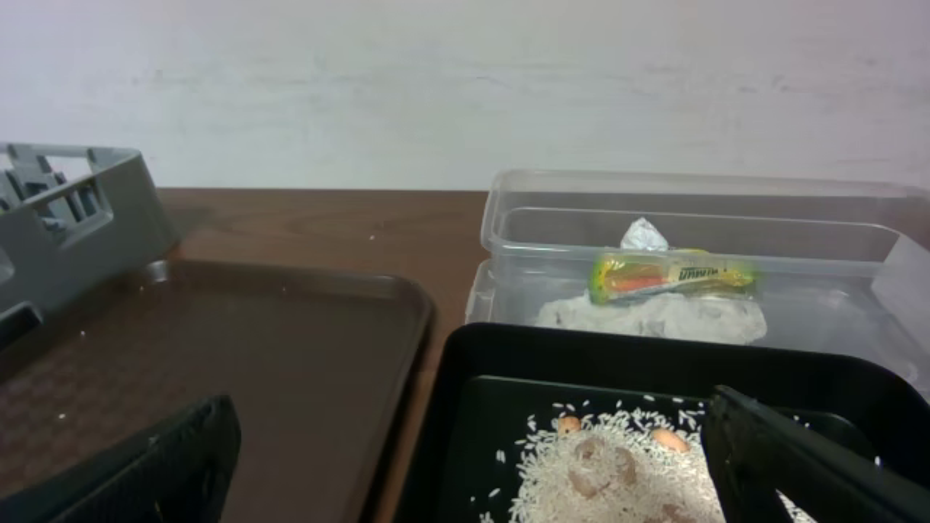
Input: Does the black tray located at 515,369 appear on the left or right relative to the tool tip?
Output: right
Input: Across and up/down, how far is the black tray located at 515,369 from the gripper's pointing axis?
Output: 1.4 in right, 5.3 in down
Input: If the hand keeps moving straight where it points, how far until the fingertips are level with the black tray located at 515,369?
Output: 7.6 in
